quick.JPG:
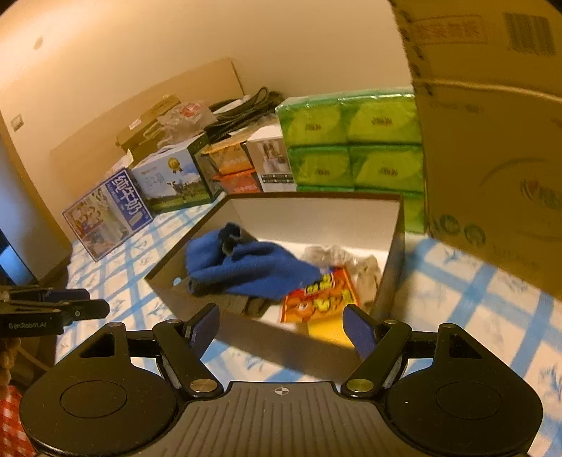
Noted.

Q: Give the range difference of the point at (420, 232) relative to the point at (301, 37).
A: about -57.9 cm
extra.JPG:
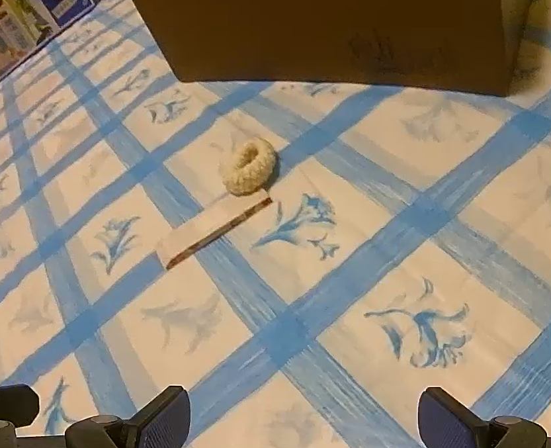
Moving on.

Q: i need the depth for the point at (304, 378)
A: about 25.4 cm
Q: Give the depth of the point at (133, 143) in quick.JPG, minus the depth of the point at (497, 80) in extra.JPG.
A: 91.9 cm
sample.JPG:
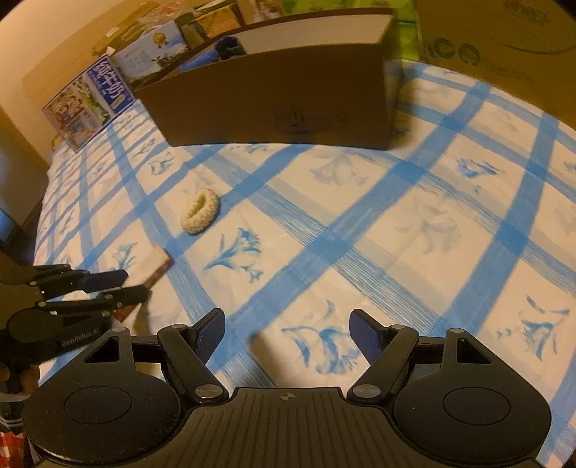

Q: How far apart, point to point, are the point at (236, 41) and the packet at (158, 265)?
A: about 35.5 cm
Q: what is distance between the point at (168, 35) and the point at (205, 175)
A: about 63.8 cm
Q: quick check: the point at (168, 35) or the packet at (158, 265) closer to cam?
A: the packet at (158, 265)
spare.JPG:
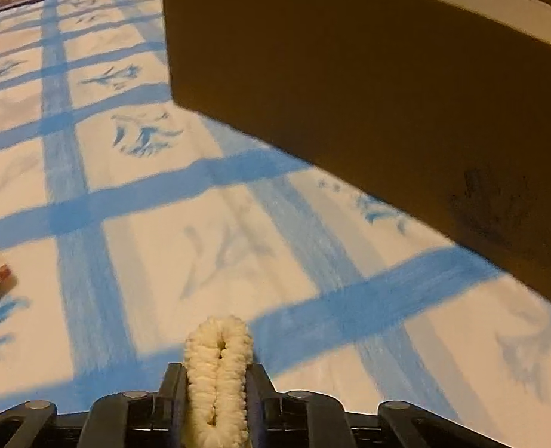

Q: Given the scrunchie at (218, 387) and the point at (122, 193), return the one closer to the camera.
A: the scrunchie at (218, 387)
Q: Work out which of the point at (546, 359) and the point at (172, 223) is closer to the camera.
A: the point at (546, 359)
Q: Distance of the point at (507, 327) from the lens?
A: about 18.8 cm
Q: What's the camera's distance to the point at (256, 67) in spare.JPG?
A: about 25.5 cm
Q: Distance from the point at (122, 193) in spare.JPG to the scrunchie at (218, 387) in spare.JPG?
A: about 15.1 cm
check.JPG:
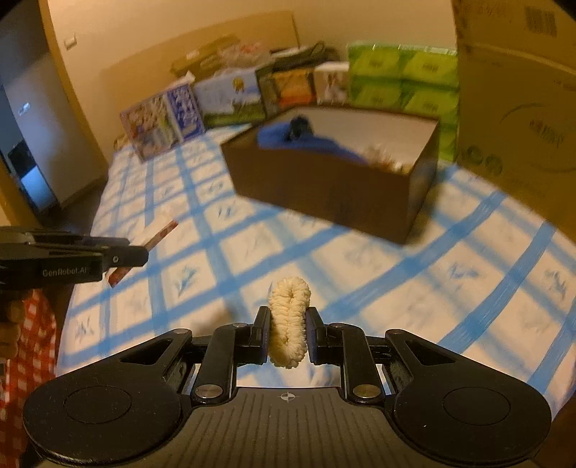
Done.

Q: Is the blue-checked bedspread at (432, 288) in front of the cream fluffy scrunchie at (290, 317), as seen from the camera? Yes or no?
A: no
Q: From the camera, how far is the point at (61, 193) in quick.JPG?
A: about 125.0 cm
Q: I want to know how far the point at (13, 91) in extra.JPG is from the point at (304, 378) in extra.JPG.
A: about 78.2 cm
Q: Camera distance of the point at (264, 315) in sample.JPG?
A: about 19.7 cm
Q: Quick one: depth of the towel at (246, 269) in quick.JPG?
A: about 40.1 cm
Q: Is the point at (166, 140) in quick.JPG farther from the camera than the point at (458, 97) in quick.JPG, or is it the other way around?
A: the point at (166, 140) in quick.JPG
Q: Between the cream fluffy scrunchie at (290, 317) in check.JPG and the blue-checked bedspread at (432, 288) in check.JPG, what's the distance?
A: about 24.3 cm
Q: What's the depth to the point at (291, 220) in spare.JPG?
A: about 23.3 cm
